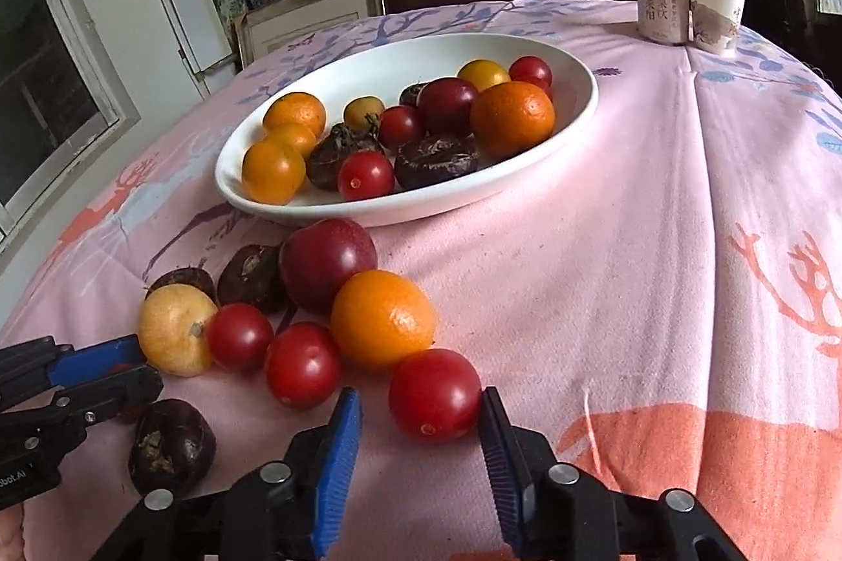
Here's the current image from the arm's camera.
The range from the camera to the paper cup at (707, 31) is 0.277 m.
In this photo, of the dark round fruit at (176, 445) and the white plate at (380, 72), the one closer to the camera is the dark round fruit.
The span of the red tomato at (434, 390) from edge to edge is 0.027 m.
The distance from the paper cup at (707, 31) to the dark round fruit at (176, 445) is 0.559 m.
